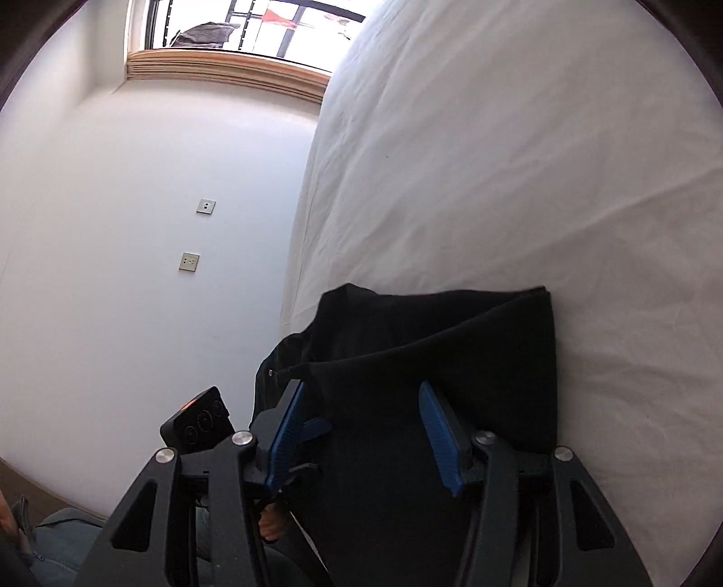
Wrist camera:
| deeper of the spot at pixel column 343, row 296 and the spot at pixel column 145, row 389 | spot at pixel column 145, row 389 |
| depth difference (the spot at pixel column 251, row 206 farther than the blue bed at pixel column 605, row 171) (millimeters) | No blue bed in view |
| line length the spot at pixel column 186, row 178 to the spot at pixel column 281, row 92 (millimeters) | 1112 |
